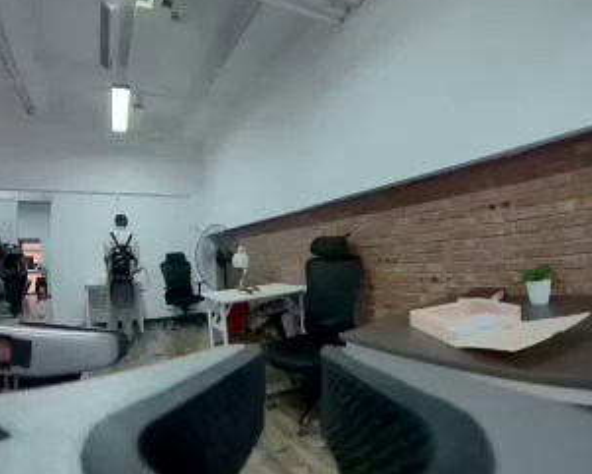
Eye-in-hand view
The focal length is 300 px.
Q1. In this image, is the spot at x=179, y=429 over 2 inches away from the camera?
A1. Yes

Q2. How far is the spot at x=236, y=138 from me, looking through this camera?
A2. Its depth is about 3678 millimeters.

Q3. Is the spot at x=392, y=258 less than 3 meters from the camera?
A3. Yes

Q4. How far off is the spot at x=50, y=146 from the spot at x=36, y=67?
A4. Around 1485 millimeters, point to point.

